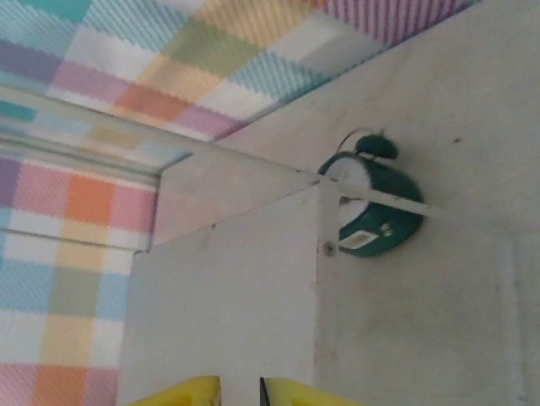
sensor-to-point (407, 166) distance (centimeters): 43.2
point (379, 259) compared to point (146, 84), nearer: point (379, 259)
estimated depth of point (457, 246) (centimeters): 37.5
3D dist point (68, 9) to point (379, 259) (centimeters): 38.4
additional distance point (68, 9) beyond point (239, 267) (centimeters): 17.0
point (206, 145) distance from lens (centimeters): 22.6
